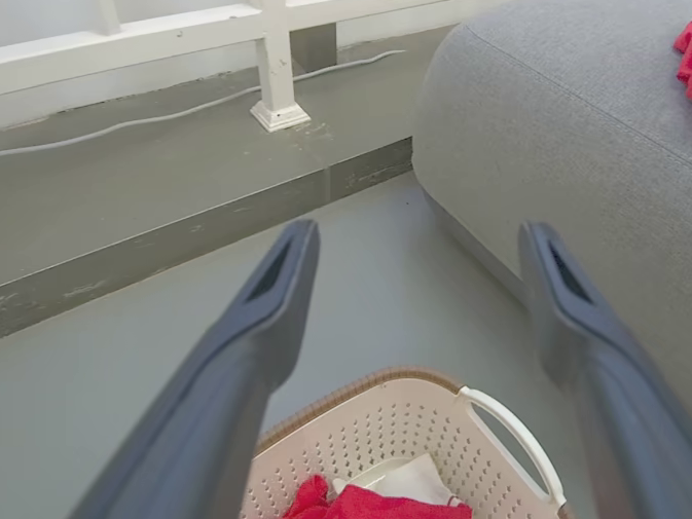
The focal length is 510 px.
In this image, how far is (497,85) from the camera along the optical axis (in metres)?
0.477

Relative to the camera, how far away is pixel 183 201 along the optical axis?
68.0 cm

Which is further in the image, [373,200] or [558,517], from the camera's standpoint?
[373,200]

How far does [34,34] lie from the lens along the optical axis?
76.6 centimetres

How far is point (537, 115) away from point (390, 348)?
1.062 ft

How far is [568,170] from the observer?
1.405 feet

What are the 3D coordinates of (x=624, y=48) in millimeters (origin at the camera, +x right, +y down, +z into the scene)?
(263, -199, 429)

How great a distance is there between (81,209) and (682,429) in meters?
0.719

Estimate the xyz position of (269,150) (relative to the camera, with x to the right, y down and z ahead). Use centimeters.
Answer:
(-11.4, -16.5, 75.6)

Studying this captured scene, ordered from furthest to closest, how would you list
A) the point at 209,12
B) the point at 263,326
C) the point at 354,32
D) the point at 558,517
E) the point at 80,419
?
the point at 354,32
the point at 209,12
the point at 80,419
the point at 558,517
the point at 263,326

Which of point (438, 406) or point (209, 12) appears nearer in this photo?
point (438, 406)

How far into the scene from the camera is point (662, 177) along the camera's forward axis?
14.51 inches

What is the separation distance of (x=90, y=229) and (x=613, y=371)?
2.206 ft

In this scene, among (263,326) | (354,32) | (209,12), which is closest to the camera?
(263,326)

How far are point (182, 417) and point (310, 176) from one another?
670mm

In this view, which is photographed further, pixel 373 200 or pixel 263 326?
pixel 373 200

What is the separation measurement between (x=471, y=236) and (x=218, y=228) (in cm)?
33.8

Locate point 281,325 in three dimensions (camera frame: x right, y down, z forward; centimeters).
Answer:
(-1.1, 1.1, 8.7)

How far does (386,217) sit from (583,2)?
0.397 meters

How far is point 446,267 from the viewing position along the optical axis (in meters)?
0.702

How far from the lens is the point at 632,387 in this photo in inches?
2.65

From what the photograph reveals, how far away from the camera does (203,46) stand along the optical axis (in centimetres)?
64.9

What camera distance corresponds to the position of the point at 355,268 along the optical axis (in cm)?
69.9
